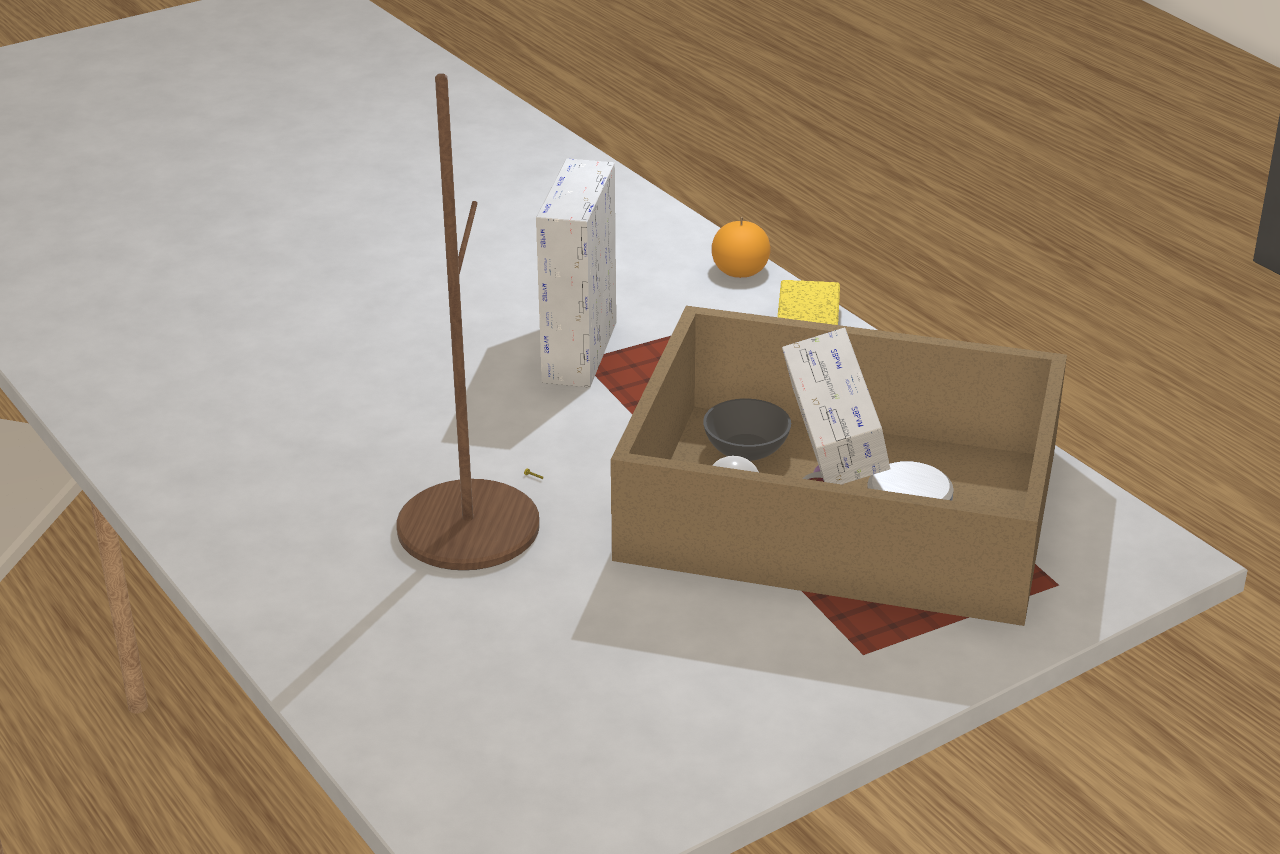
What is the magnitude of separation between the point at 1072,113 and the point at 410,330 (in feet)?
8.87

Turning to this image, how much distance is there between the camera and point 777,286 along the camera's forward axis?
96.98 inches

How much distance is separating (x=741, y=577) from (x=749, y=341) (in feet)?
1.00

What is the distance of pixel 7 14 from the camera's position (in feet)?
17.10

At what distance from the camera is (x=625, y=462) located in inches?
76.42

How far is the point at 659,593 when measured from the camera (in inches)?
77.43

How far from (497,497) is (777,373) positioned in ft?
1.10

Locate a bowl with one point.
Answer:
(747, 428)

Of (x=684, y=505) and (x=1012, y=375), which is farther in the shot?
(x=1012, y=375)

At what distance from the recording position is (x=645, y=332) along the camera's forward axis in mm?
2374

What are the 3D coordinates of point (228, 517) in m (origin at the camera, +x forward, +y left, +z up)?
(2.073, 0.414, -0.091)

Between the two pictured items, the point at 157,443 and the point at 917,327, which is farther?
the point at 917,327

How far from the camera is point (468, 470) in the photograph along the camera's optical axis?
2011 millimetres

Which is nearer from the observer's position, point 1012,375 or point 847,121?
point 1012,375

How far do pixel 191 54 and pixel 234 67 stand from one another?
0.09 metres

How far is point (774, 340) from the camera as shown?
7.100 feet

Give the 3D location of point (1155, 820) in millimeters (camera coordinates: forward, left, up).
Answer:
(2798, -701, -535)

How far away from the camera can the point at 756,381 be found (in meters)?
2.20
